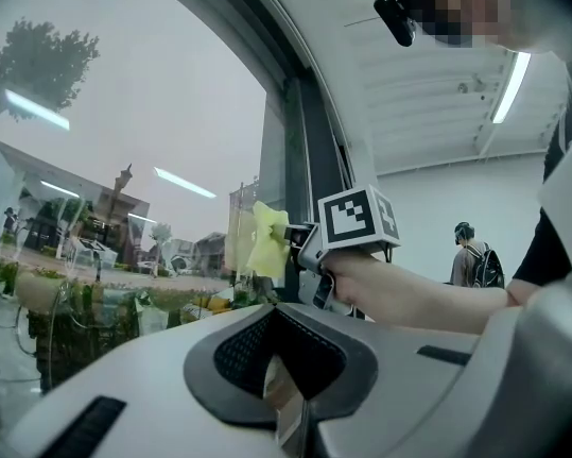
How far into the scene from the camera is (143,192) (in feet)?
0.958

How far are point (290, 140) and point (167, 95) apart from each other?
575 millimetres

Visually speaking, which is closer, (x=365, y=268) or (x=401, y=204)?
(x=365, y=268)

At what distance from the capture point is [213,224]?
17.36 inches

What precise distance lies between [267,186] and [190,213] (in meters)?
0.348

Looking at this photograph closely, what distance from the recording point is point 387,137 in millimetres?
1781

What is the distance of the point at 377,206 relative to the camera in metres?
0.150

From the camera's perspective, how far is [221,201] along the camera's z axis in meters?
0.477

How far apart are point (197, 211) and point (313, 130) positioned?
2.125 ft

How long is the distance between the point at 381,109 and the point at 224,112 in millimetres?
1806

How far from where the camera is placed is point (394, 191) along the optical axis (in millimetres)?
2237

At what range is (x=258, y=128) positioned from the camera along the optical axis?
68.4 centimetres

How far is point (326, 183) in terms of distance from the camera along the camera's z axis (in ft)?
1.976

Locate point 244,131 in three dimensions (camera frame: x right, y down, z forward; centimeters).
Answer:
(-17.0, -41.8, 60.4)

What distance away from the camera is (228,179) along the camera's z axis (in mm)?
512

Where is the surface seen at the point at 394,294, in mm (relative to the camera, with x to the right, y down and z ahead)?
(110, 66, 142)

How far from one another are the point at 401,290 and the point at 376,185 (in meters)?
1.567

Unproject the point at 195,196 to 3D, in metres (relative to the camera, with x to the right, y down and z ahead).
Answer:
(-0.256, -0.095, 0.409)

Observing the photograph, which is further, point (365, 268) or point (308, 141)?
point (308, 141)

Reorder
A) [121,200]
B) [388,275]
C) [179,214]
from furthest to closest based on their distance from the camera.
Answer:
[179,214] → [121,200] → [388,275]

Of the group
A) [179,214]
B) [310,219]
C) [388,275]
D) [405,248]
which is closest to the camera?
[388,275]

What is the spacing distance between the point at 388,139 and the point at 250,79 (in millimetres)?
1965

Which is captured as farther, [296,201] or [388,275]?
[296,201]
